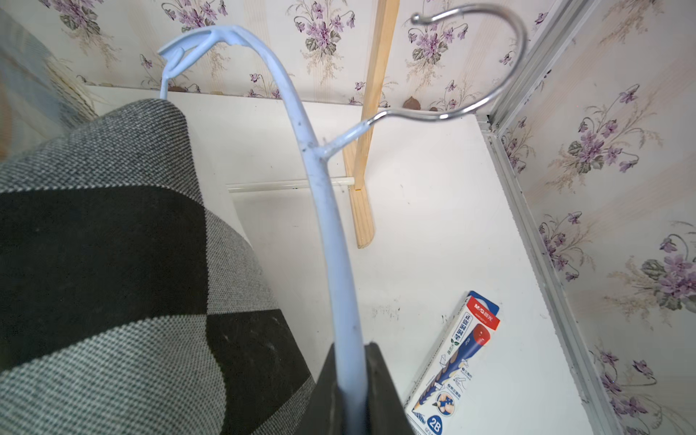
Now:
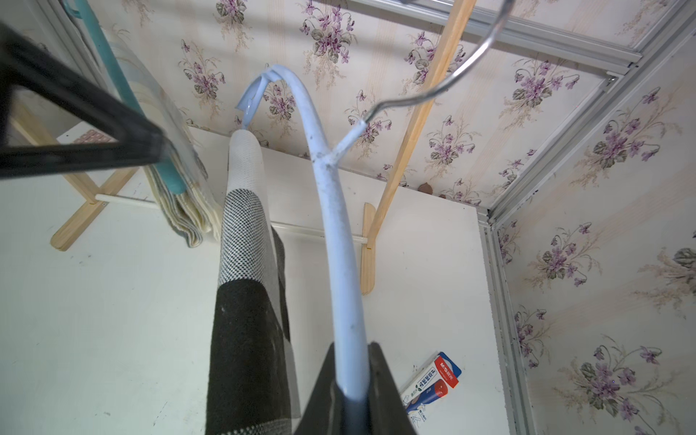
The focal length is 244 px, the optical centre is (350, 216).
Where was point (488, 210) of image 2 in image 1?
[488, 116]
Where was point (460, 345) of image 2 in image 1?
[490, 279]
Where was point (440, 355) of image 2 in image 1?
[471, 294]
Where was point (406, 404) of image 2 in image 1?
[444, 366]
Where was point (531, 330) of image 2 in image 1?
[563, 238]
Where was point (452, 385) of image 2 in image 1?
[494, 327]
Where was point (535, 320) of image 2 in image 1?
[568, 227]
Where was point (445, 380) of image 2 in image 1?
[484, 323]
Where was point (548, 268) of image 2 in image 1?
[578, 161]
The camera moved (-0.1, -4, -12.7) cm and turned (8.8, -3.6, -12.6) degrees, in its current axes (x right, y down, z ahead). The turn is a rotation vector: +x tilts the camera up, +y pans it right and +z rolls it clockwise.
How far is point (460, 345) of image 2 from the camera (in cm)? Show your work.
In image 1: (490, 279)
Lens distortion: small, but non-square pixels can throw off triangulation
Estimated depth ≈ 48.0 cm
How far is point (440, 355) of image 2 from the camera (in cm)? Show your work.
In image 1: (471, 294)
Lens distortion: small, but non-square pixels can throw off triangulation
Estimated depth ≈ 45.6 cm
